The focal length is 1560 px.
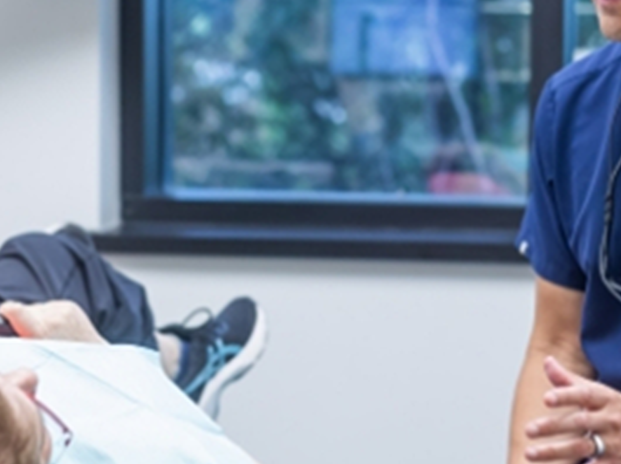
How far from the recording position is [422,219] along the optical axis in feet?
8.82

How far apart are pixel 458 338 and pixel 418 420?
0.16 metres

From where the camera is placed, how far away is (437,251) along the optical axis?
8.34ft

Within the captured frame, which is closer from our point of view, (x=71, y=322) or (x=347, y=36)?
(x=71, y=322)

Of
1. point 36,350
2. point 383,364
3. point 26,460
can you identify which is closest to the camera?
point 26,460

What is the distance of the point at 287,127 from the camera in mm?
2795

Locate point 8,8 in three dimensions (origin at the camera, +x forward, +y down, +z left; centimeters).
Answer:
(267, -38, 51)

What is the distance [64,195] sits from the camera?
2684 millimetres

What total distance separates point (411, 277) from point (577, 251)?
91cm

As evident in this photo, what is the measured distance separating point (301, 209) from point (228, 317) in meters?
0.48

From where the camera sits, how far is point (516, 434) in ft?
5.54

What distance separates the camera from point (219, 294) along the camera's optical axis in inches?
104

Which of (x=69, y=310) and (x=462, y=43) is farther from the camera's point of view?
(x=462, y=43)

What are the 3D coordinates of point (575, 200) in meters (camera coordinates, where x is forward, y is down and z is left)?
(1.69, -0.03, -0.29)

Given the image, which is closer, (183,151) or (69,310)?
(69,310)

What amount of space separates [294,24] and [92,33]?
0.36 metres

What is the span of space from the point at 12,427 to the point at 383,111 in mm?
1699

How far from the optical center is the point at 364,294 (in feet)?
8.51

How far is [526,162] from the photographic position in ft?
8.79

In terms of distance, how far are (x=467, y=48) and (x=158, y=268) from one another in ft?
2.15

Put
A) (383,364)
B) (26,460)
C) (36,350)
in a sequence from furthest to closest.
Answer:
(383,364)
(36,350)
(26,460)

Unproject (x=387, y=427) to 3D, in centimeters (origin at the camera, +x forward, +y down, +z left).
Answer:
(261, 33, -13)

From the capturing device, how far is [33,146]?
2687mm
